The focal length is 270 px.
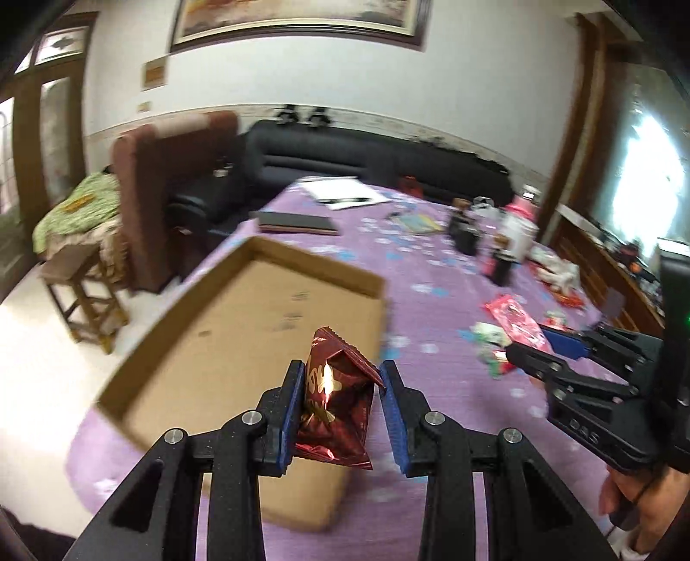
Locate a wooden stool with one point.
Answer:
(86, 297)

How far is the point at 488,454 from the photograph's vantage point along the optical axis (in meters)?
0.06

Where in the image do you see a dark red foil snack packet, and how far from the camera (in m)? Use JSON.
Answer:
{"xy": [334, 406], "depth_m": 0.096}

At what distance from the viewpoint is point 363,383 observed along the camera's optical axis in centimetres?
10.6

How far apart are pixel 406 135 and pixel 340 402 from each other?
1825mm

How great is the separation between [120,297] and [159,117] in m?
1.54

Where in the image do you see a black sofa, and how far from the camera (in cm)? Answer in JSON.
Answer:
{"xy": [371, 159], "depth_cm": 138.9}

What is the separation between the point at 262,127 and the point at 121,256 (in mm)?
1134

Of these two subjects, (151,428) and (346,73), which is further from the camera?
(346,73)

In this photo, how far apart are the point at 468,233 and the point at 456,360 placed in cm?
32.2

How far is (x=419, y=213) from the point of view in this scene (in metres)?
0.65

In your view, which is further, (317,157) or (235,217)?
(317,157)

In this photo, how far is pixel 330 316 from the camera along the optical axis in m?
0.32

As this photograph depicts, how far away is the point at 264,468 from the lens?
0.06 metres

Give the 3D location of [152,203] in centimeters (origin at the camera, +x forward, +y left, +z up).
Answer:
(99.6, 92.5, 45.8)

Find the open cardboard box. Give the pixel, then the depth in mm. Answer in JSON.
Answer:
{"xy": [241, 327], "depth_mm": 279}

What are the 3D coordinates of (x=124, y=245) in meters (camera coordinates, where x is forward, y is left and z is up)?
(1.033, 1.144, 0.275)

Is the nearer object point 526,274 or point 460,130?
point 526,274

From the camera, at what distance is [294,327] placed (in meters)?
0.29

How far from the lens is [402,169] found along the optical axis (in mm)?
1406

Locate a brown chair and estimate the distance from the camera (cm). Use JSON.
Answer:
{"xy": [168, 181], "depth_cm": 104.7}

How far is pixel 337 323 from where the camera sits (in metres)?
0.31
